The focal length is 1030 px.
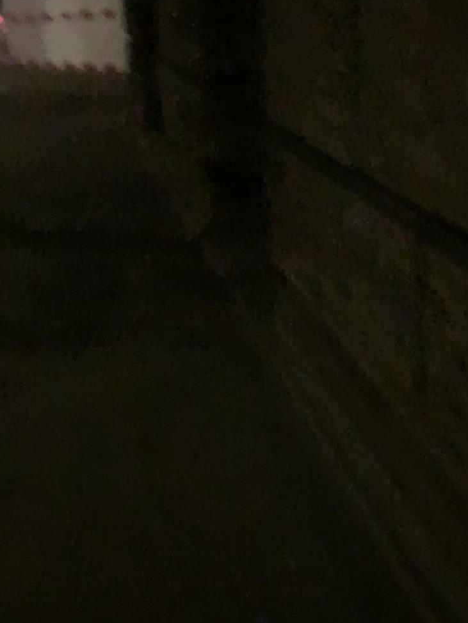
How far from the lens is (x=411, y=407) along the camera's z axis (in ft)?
7.54

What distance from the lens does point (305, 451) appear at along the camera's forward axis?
2.98m

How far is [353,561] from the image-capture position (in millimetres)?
2419

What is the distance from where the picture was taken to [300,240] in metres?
3.18

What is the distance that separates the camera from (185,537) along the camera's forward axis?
8.39 feet

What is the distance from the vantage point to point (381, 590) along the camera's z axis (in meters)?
2.31

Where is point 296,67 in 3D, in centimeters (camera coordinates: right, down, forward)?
(18, -72, 302)

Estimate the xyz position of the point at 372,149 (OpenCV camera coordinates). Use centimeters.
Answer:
(32, -37, 237)

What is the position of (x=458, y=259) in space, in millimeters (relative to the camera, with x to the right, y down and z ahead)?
(414, -97, 1911)

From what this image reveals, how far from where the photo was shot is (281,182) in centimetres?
339

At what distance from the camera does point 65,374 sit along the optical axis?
12.1 feet

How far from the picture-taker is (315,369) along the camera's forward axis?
10.4ft
